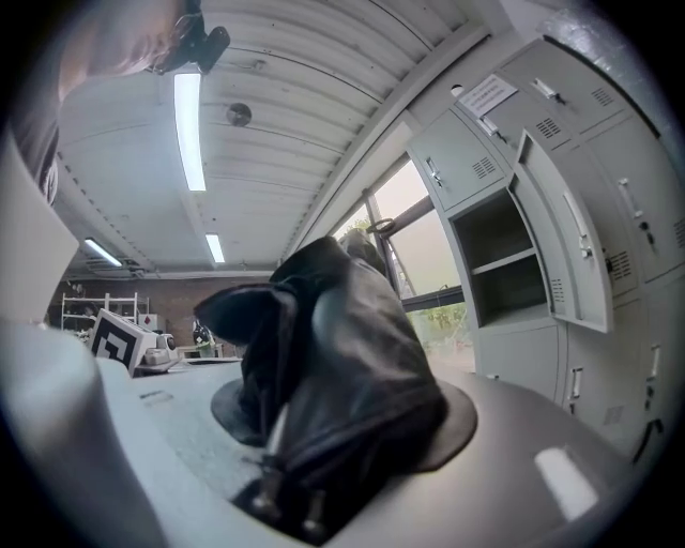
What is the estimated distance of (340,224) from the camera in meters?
2.657

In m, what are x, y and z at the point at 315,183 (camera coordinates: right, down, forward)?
(-0.405, -1.308, 2.172)

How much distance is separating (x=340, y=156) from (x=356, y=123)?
18.54 inches

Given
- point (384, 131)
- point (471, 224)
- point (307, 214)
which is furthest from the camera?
point (307, 214)

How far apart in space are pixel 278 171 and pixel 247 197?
0.664 meters

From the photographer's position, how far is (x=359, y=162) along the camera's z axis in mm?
1680

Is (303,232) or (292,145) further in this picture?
(303,232)

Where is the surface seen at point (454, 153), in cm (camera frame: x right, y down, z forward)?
(44.6, -47.8, 48.3)

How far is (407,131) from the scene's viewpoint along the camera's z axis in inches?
48.71

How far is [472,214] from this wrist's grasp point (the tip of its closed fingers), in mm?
713

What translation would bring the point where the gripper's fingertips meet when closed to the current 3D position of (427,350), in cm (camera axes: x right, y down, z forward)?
(92.0, 78.6, 142.4)

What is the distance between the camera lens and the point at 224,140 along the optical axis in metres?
1.202

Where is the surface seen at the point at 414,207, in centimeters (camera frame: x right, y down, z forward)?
(70.5, -64.6, 144.6)

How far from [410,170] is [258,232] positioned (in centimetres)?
285.5

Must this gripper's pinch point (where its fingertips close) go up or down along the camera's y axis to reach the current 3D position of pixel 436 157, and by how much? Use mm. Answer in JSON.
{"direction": "up", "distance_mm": 550}

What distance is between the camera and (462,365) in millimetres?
1160

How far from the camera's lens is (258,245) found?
3427mm

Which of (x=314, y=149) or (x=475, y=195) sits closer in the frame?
(x=475, y=195)

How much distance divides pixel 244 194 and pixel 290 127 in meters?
1.183

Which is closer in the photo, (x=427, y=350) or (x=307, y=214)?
(x=427, y=350)

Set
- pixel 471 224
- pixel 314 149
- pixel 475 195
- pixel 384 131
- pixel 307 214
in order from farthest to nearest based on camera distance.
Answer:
1. pixel 307 214
2. pixel 314 149
3. pixel 384 131
4. pixel 471 224
5. pixel 475 195

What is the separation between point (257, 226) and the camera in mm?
2784

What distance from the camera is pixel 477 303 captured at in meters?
0.481

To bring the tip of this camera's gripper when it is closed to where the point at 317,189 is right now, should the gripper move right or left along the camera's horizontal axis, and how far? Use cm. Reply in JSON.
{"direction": "left", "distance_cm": 38.5}

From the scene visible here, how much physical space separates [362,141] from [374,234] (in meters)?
1.061

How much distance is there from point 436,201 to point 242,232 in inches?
130.07

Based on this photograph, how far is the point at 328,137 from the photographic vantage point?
152.3cm
